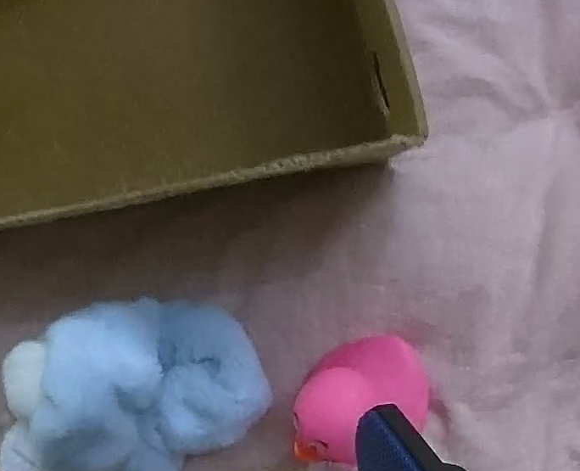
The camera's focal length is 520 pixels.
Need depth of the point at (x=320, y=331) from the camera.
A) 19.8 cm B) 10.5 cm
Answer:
A
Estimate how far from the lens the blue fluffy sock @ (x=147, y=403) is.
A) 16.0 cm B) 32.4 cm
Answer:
A
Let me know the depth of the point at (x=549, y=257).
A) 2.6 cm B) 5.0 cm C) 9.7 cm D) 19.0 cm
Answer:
D
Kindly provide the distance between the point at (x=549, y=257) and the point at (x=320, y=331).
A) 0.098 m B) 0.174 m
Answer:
A
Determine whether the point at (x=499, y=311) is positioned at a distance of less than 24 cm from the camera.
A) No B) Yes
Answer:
B
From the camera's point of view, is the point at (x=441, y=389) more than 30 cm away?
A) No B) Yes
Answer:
A
